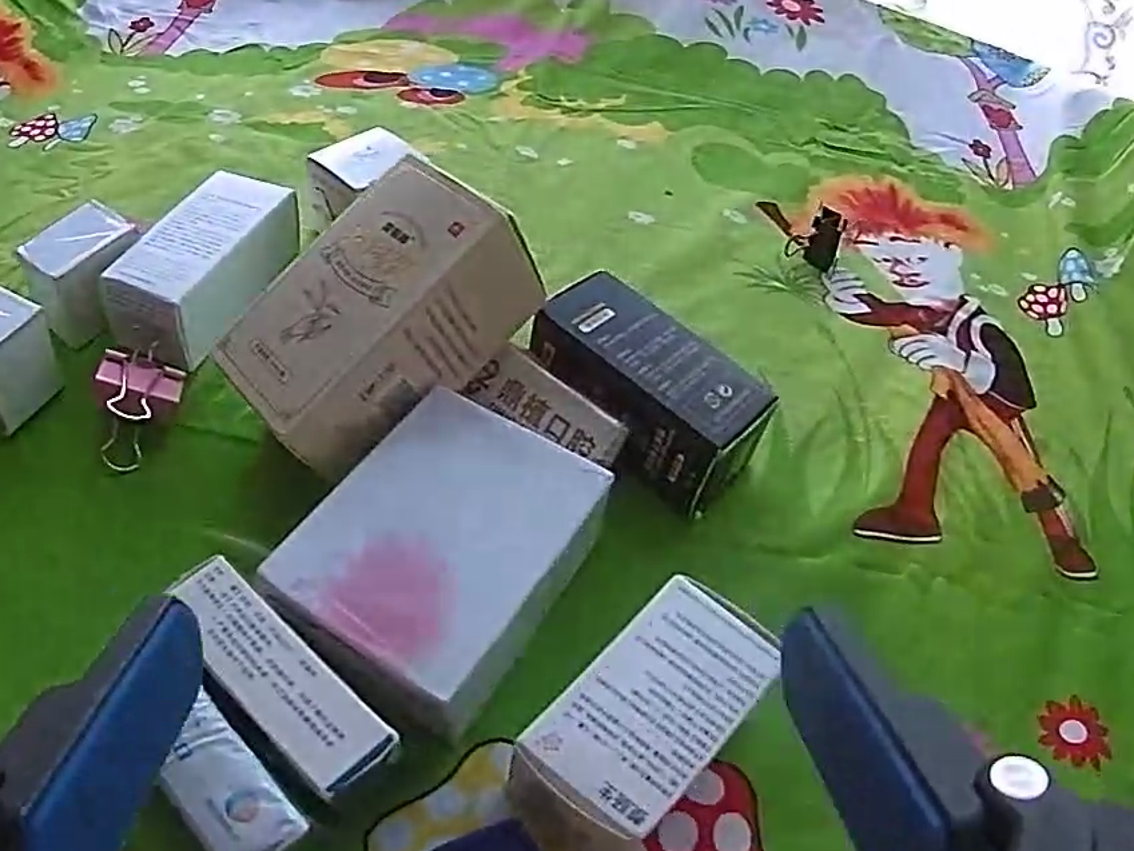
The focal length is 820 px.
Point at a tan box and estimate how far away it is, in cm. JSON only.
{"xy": [375, 307], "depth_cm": 24.3}
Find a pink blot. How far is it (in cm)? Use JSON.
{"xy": [390, 601], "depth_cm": 21.2}
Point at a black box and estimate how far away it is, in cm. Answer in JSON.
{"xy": [653, 386], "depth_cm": 26.4}
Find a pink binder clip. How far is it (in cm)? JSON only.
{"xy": [140, 386], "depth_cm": 27.3}
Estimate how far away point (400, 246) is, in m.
0.250
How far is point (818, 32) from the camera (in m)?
0.529
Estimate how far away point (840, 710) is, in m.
0.088
